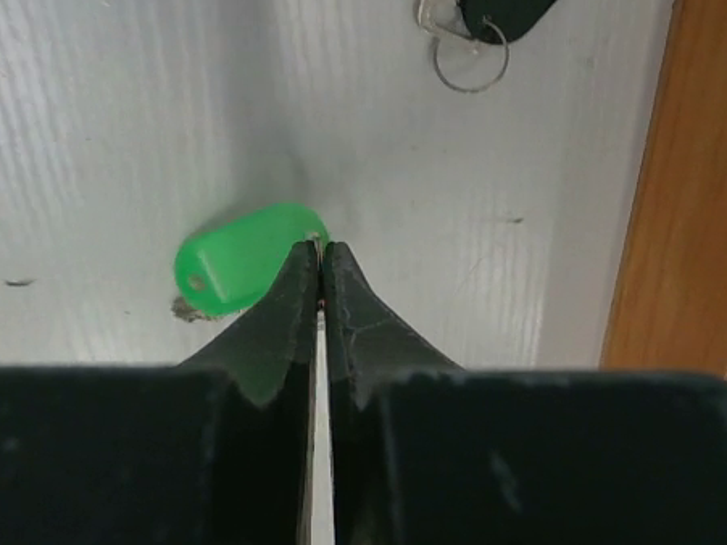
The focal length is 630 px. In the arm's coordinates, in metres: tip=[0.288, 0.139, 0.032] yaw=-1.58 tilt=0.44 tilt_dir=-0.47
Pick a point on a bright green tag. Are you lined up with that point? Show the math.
Bright green tag: at (228, 265)
Going straight down, the gripper lands at: (308, 211)
Gap right in the picture ~ -0.022 m
Gap up in the picture ~ -0.009 m
Picture right, in the arm's axes = (cos(yaw), sin(yaw)) = (cos(-1.58), sin(-1.58)) = (-0.009, -1.000)
Picture up, in the arm's axes = (-sin(yaw), cos(yaw)) = (1.000, -0.009)
Move = gap right * picture right + gap up * picture up = -0.022 * (-0.009, -1.000) + (-0.009) * (1.000, -0.009) = (-0.009, 0.022) m
Goal = tip + move = (0.288, 0.139) + (-0.009, 0.022) = (0.279, 0.161) m
Distance to move = sqrt((-0.009)**2 + 0.022**2) = 0.024 m
Lined up (within 0.02 m)? 0.024 >= 0.02, so no
